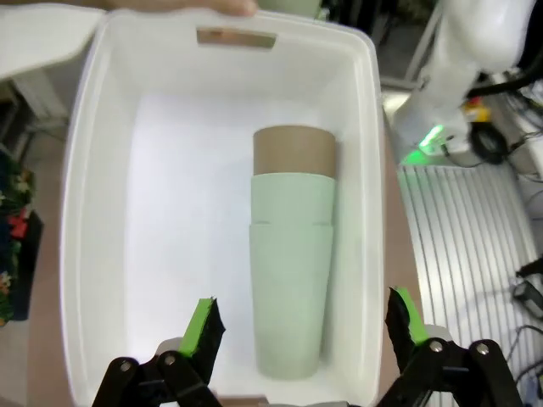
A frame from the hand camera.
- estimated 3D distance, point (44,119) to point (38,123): 5.8 cm
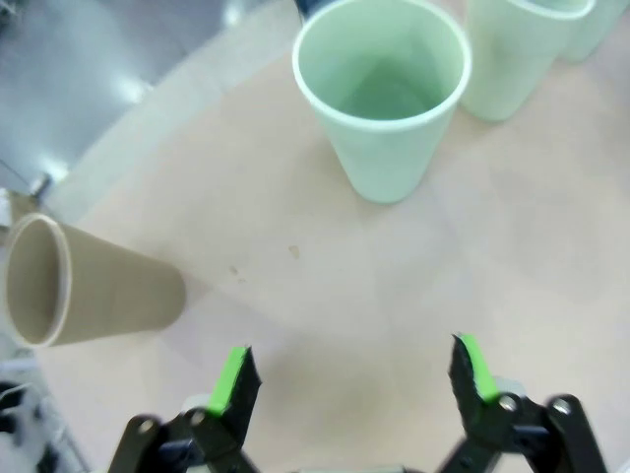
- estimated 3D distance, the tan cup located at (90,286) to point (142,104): 166.2 cm
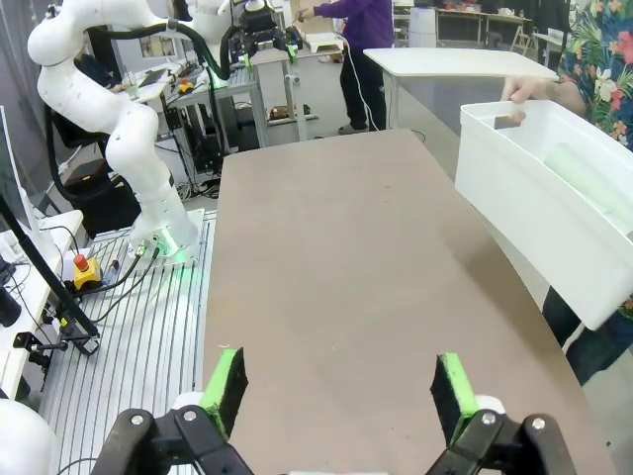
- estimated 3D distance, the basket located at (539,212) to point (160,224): 88.1 cm
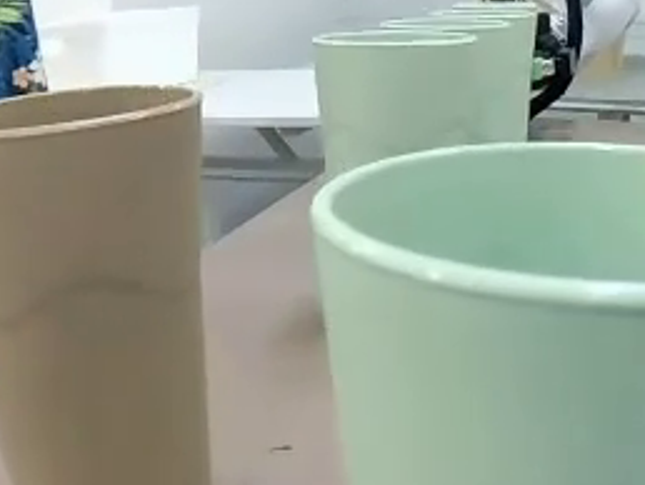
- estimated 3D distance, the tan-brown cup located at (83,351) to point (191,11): 162.3 cm
